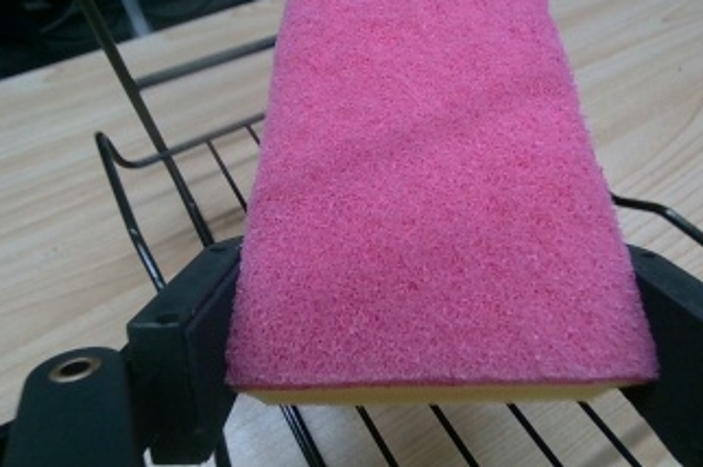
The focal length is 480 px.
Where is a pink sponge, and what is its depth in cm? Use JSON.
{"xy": [437, 276], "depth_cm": 7.2}
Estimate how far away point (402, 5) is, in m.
0.10
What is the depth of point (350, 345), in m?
0.07
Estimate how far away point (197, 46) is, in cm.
30.1
